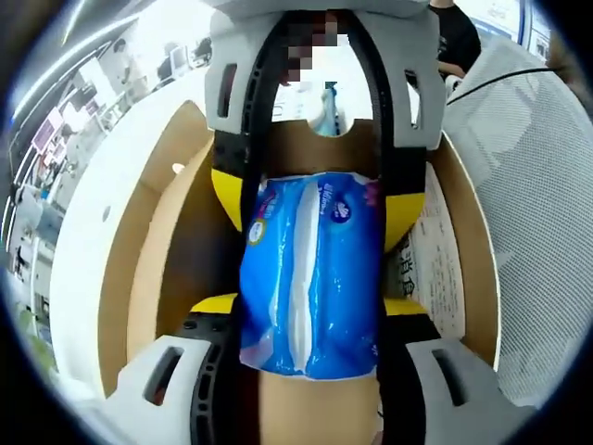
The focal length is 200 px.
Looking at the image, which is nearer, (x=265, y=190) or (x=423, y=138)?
(x=423, y=138)

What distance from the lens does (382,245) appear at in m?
0.105

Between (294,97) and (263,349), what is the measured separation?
20.0cm

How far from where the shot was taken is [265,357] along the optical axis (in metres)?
0.076

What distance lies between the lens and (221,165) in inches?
3.70

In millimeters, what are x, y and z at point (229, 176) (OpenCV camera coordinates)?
(-39, -20, 96)

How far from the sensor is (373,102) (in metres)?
0.071

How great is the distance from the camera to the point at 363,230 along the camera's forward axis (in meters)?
0.102

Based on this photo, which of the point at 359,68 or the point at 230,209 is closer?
the point at 230,209

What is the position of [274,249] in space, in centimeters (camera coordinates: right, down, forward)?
(-1.6, 1.8, 10.0)

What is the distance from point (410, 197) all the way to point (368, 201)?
28 millimetres

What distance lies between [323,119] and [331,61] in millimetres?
363

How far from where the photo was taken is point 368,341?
75 mm

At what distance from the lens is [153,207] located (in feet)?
0.581

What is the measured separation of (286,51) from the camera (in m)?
0.071

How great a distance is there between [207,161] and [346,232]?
0.338 ft

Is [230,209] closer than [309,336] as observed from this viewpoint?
No

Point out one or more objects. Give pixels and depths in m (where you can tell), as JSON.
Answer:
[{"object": "white table", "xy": [79, 232]}, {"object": "open shoe box", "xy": [153, 250]}, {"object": "blue tissue pack", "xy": [310, 269], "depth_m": 0.091}, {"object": "printed paper sheet", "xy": [431, 264]}]
